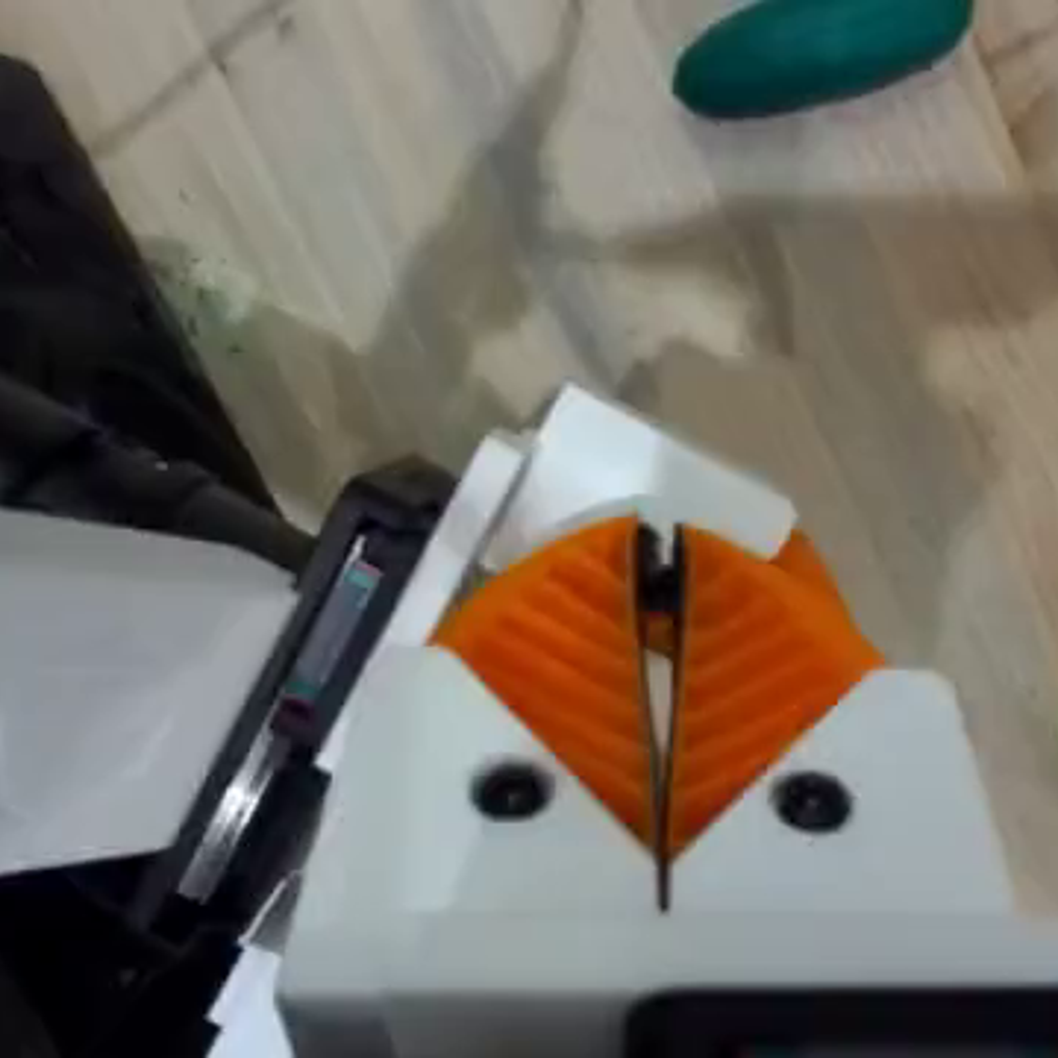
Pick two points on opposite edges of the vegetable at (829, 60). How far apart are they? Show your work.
Physical span ≈ 7.9 cm
Edge pixels: (677, 60), (941, 60)
Span in pixels = 941 − 677 = 264 px
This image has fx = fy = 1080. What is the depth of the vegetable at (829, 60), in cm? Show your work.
Distance from the camera = focal length × physical span / span in pixels = 1080 × 7.9 / 264 = 32.3 cm
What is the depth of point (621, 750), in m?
0.13
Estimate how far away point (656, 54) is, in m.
0.35
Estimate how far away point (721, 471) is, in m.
0.22
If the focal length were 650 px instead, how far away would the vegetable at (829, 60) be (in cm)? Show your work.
Distance from the camera = focal length × physical span / span in pixels = 650 × 7.9 / 264 = 19.5 cm
